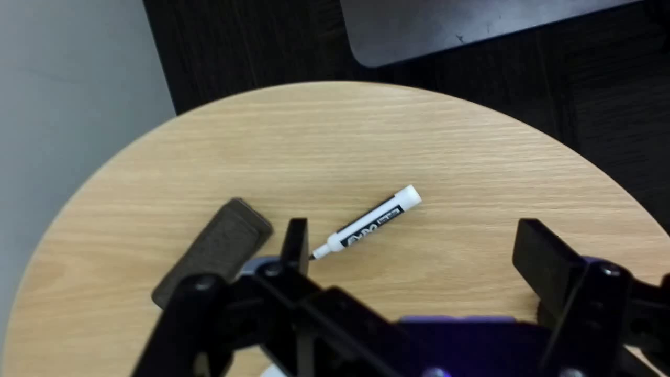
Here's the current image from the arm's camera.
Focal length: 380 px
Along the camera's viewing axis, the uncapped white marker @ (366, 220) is 0.338 metres out.
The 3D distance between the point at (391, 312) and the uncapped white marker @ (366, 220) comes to 0.097 metres.
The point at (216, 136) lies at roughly 0.361 metres from the camera.
